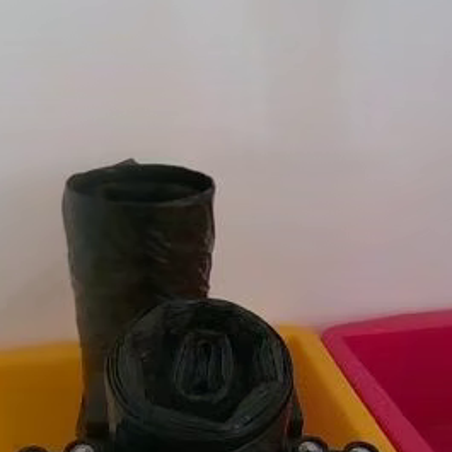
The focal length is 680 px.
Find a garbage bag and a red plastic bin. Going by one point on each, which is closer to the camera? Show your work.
Garbage bag: at (198, 372), depth ≈ 15.2 cm
Red plastic bin: at (434, 372), depth ≈ 35.3 cm
Depths: 15.2 < 35.3
Closer to the camera: garbage bag
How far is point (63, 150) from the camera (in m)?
0.284
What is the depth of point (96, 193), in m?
0.218
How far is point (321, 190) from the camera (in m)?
0.326
